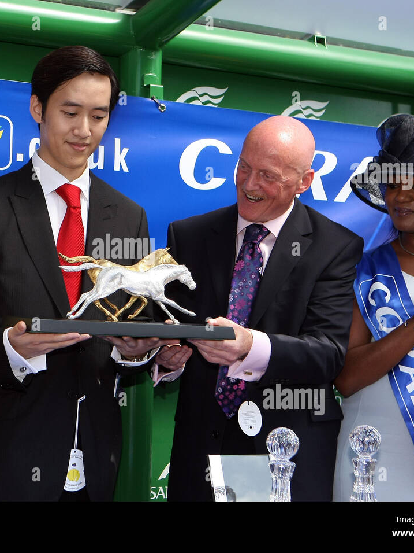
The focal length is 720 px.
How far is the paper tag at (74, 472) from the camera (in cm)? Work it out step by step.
Opposite edges: (81, 450), (73, 492)
Physical span ~ 13.2 cm
Span in the image = sqrt((81 - 73)**2 + (492 - 450)**2) = 43 px
Distance = focal length * physical span / span in the image = 720 * 13.2 / 43 = 221.0 cm
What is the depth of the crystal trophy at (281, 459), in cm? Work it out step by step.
Opposite edges: (282, 427), (282, 501)
Physical span ~ 17.4 cm
Span in the image = 501 - 427 = 74 px
Distance = focal length * physical span / span in the image = 720 * 17.4 / 74 = 169.3 cm
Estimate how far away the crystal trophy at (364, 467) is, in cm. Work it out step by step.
Opposite edges: (365, 424), (364, 501)
Physical span ~ 18.7 cm
Span in the image = sqrt((365 - 364)**2 + (501 - 424)**2) = 77 px
Distance = focal length * physical span / span in the image = 720 * 18.7 / 77 = 174.9 cm
